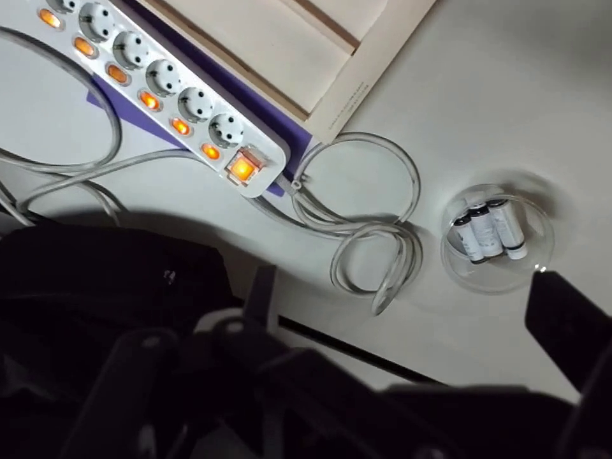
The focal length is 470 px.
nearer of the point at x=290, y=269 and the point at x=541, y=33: point at x=541, y=33
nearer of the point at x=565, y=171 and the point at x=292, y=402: point at x=292, y=402
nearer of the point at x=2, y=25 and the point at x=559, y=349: point at x=559, y=349
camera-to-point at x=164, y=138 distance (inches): 22.4
